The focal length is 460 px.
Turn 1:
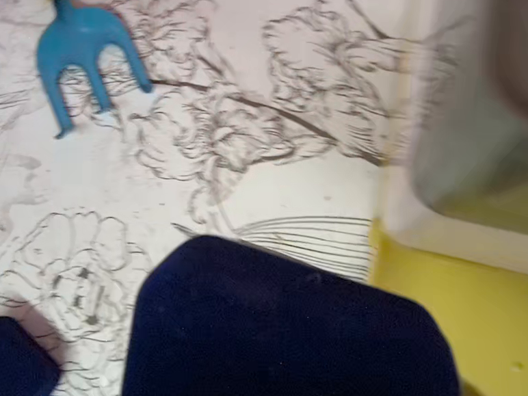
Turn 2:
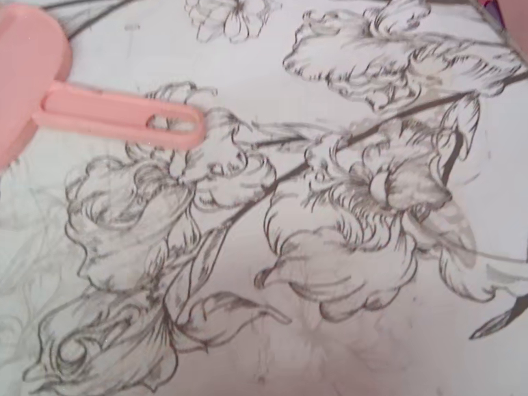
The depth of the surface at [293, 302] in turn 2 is 18.0 cm.
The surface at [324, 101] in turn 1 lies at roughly 31.4 cm from the camera.
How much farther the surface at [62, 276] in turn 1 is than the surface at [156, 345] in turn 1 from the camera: 22.7 cm.
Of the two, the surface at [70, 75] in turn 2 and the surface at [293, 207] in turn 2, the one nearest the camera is the surface at [293, 207] in turn 2.
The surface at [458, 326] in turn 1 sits 27.6 cm from the camera.
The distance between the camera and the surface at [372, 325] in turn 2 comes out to 17.7 cm.
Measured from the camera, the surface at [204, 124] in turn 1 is 32.1 cm away.
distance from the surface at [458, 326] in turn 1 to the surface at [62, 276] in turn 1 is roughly 25.2 cm
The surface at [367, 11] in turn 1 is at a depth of 32.4 cm.
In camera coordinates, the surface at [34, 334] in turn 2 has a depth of 17.2 cm.
